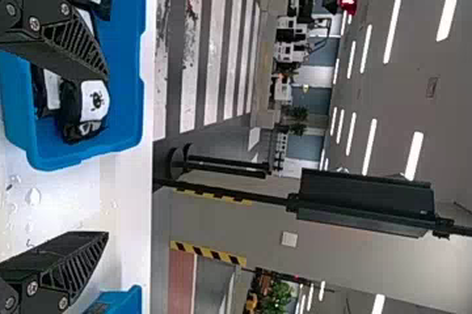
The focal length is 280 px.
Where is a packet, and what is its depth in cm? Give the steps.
Pixel: (87, 107)
Opposite edges: (58, 111), (106, 113)
Size in pixels = √((106 - 58)² + (113 - 111)²) = 48 px
Actual size ≈ 6.7 cm
Depth = focal length × actual size / size in pixels = 280 × 6.7 / 48 = 39.1 cm
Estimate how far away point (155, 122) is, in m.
2.32
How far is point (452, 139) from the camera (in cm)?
295.8
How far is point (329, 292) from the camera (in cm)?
692.1
